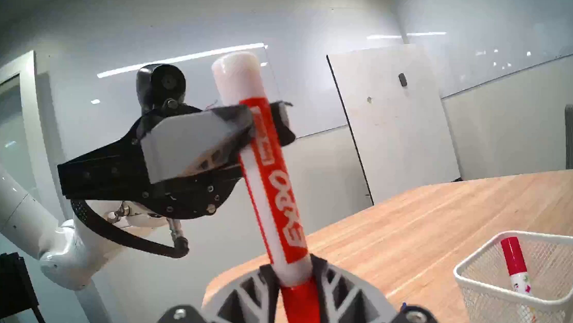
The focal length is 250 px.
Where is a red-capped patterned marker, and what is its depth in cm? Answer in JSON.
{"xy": [517, 267], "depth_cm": 19.5}
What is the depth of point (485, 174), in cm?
238.1
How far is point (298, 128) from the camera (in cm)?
217.1
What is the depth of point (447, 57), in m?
2.33
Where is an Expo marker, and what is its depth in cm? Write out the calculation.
Pixel: (278, 189)
Edges: (252, 202), (292, 191)
Span in the image = √((292 − 252)² + (202 − 191)²) = 41 px
Physical span ≈ 1.7 cm
Distance = focal length × physical span ÷ span in the image = 250 × 1.7 ÷ 41 = 10.4 cm
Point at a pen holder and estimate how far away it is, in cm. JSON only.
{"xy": [528, 297], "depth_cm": 13.3}
